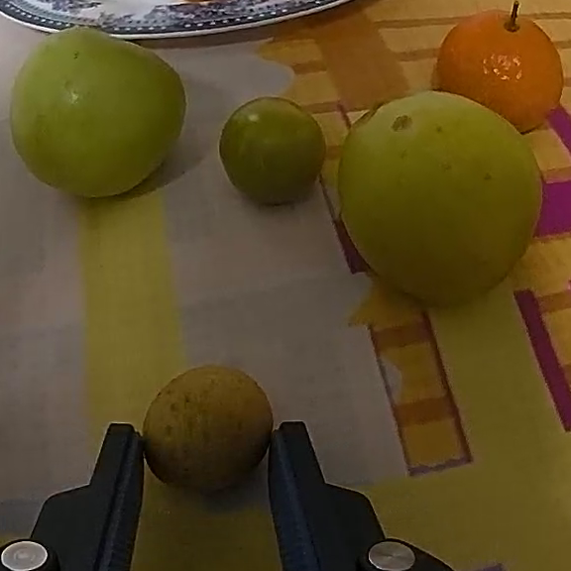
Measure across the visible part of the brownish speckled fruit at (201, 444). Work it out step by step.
Real size ~ 2.6 cm
Endpoints: (189, 489), (224, 367)
Size in the image = sqrt((224 - 189)**2 + (489 - 367)**2) = 127 px
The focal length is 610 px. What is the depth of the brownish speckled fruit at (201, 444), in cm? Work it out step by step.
Depth = focal length * real size / size in the image = 610 * 2.6 / 127 = 12.5 cm
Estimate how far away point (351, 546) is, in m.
0.081
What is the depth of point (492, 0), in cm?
21.7
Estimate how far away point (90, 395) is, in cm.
14.8
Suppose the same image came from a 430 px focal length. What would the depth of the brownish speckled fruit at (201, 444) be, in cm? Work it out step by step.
Depth = focal length * real size / size in the image = 430 * 2.6 / 127 = 8.8 cm
